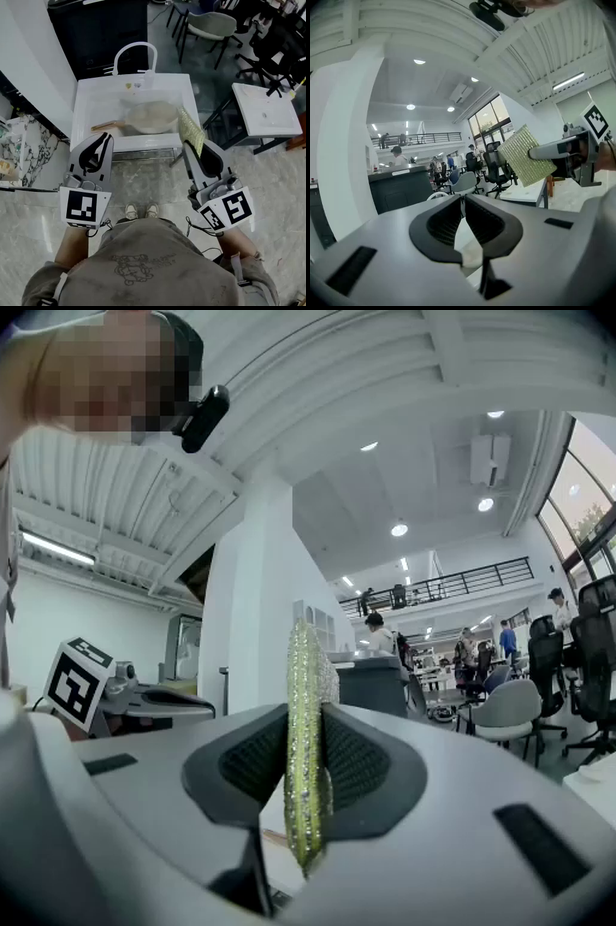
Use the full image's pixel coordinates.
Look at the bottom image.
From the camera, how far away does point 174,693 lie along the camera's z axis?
0.679ft

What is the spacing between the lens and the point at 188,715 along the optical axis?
0.535 feet

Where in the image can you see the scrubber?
(302,671)

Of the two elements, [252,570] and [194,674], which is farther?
[194,674]

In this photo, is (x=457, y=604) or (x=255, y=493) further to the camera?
(x=457, y=604)

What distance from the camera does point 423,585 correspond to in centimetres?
571.9

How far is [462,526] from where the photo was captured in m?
4.647

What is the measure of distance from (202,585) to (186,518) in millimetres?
1237

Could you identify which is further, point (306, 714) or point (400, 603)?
point (400, 603)

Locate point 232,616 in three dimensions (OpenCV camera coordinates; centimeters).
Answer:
(-36.9, -0.2, 85.4)

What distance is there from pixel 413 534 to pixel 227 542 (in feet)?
19.866

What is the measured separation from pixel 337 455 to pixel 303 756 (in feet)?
5.158

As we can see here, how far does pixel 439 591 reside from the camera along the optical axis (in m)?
5.266

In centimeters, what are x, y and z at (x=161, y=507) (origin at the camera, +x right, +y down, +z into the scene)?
(-162.1, -121.4, 148.7)

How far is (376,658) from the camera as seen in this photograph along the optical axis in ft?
2.557

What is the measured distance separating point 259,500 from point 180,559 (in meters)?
1.678

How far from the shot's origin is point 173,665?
1876mm

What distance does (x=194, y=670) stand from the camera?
2018 mm
